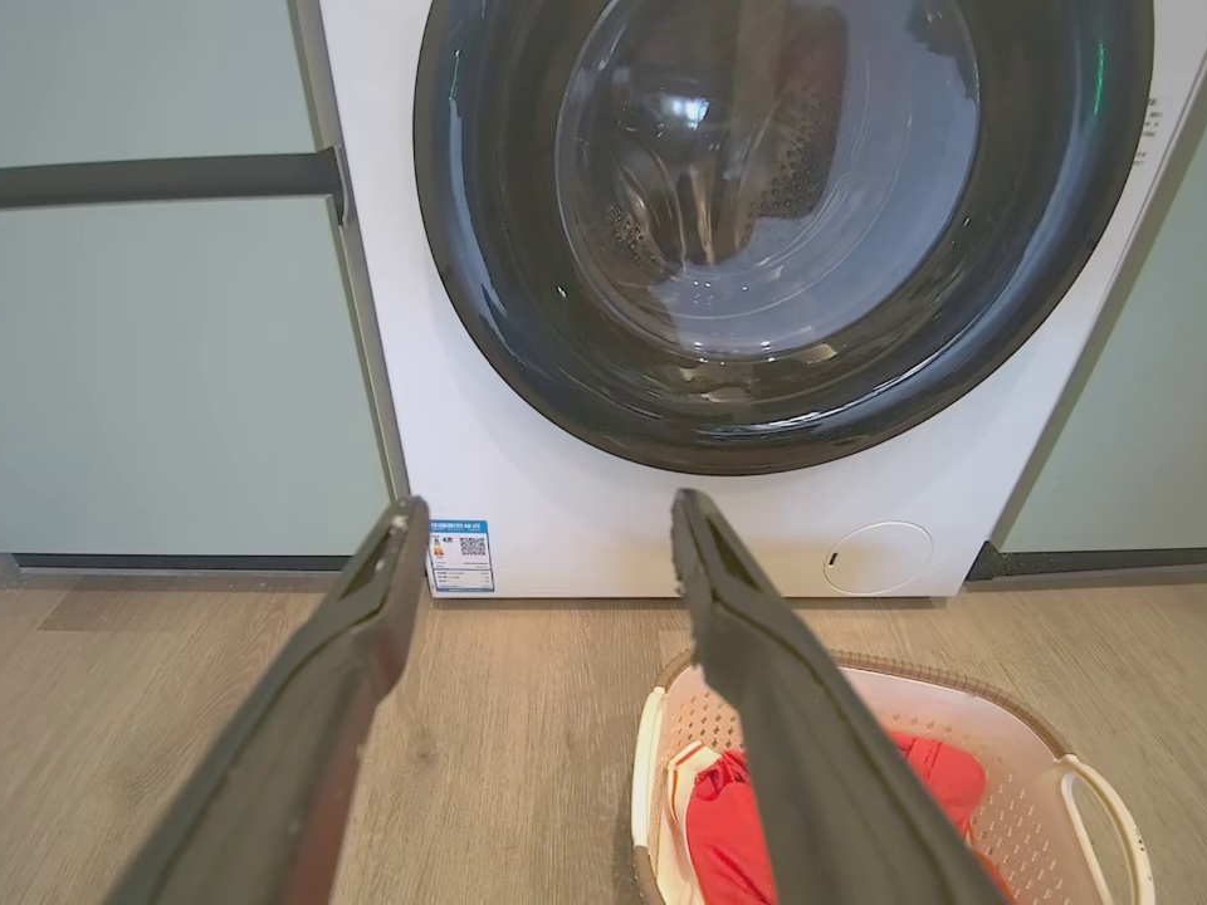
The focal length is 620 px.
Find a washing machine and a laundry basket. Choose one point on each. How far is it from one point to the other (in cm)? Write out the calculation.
Washing machine: at (746, 221), depth ≈ 48.1 cm
Laundry basket: at (924, 702), depth ≈ 47.2 cm
Difference in the image plane ≈ 39.9 cm
Depth difference = 48.1 - 47.2 = 0.9 cm
Total distance = √(difference in the image plane² + depth difference²) = √(39.9² + 0.9²) = 39.9 cm
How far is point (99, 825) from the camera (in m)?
0.532
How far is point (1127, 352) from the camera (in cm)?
53.1
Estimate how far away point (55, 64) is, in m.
0.413
